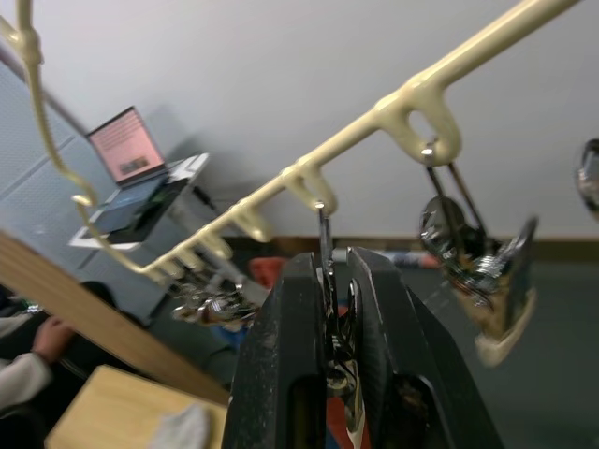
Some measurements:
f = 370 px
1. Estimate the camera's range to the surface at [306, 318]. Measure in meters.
0.068
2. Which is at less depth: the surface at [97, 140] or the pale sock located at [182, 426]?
pale sock located at [182, 426]
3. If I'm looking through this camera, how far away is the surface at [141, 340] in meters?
0.607
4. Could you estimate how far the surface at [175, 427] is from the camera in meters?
0.447
